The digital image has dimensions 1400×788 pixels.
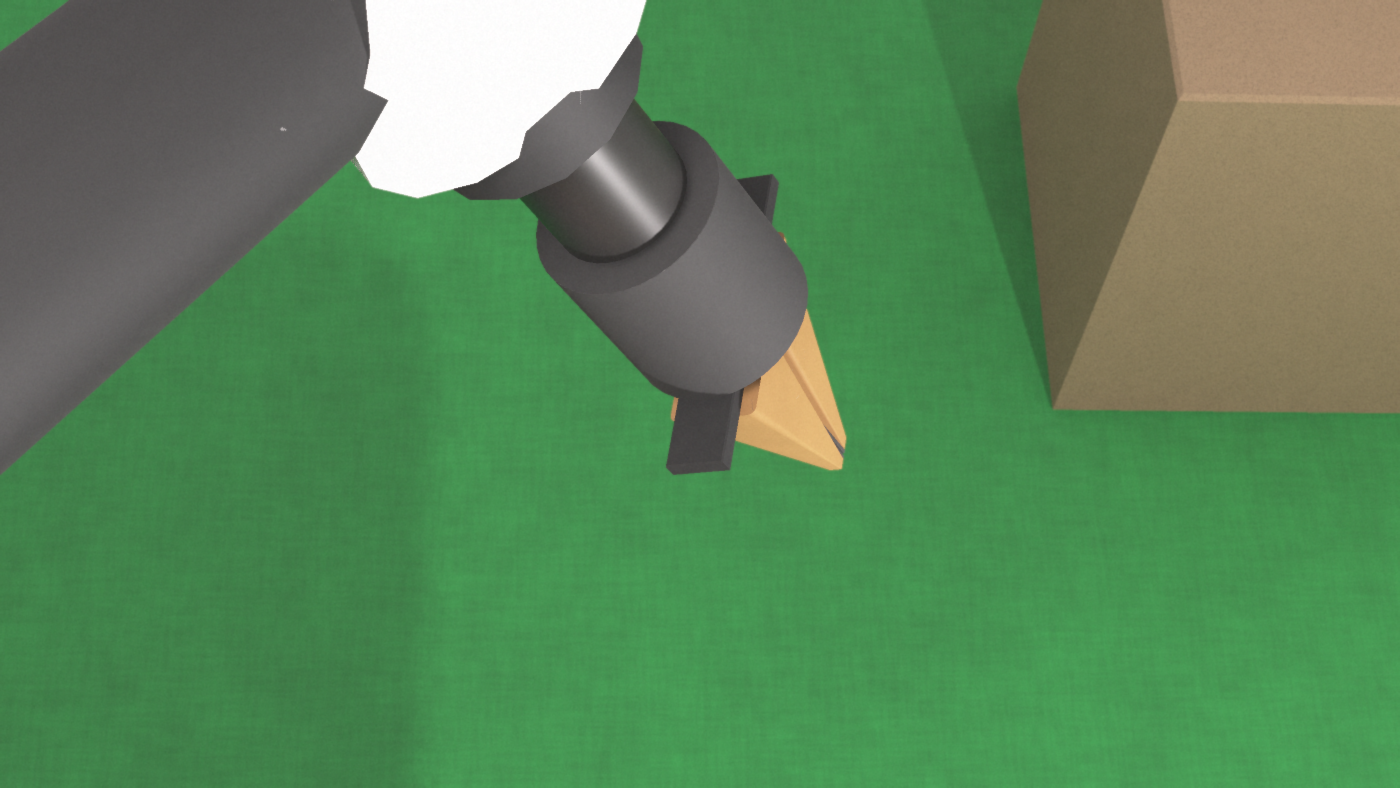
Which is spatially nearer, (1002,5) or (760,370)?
(760,370)

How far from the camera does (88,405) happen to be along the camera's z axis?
2084 millimetres

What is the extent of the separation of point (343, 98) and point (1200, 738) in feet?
5.211

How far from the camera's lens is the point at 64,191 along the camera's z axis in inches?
18.90

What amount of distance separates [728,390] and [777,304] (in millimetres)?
31

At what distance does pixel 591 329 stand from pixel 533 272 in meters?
0.081

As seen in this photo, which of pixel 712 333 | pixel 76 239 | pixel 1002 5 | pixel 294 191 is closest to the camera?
pixel 76 239

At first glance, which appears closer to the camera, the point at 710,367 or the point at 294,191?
the point at 294,191

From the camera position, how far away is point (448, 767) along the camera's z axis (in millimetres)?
1941

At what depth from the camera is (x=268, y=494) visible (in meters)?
2.053

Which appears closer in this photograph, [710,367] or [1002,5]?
[710,367]

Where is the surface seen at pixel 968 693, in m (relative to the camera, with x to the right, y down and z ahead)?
(0.229, 0.255, 2.004)

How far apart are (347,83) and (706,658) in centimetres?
150.0

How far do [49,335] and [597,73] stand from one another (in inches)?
7.20

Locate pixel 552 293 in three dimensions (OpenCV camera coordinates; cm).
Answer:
(-13.6, -9.3, 217.3)

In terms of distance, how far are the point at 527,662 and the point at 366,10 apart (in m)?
1.488

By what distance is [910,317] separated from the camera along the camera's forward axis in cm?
218.6

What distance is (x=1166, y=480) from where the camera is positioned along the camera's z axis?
2119mm

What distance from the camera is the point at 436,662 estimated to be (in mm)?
1986

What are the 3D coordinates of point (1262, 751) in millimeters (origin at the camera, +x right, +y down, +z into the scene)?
(478, 304, 1996)

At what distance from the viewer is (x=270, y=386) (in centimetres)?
210.5

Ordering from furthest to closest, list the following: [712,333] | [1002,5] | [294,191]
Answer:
[1002,5] > [712,333] > [294,191]

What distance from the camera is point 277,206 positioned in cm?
53.1
